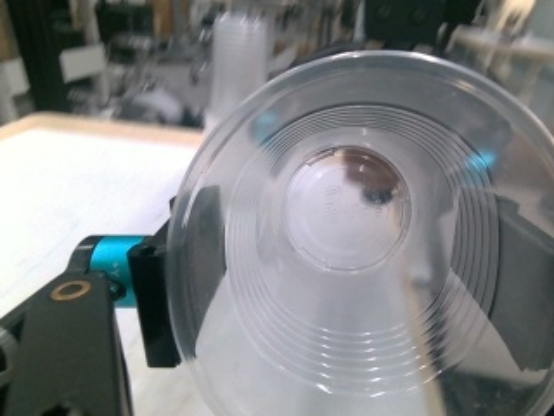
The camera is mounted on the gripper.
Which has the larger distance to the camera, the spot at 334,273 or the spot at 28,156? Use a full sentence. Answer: Of the two, the spot at 334,273 and the spot at 28,156, the farther is the spot at 28,156.
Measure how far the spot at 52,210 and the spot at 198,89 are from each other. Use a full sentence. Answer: The 3D distance between the spot at 52,210 and the spot at 198,89 comes to 2.918 m.
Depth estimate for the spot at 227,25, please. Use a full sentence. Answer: The distance from the camera to the spot at 227,25 is 0.350 m.
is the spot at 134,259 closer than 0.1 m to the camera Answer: Yes.
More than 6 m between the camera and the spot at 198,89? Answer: No.
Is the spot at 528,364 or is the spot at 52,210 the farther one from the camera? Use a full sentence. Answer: Measured from the camera, the farther of the spot at 528,364 and the spot at 52,210 is the spot at 52,210.
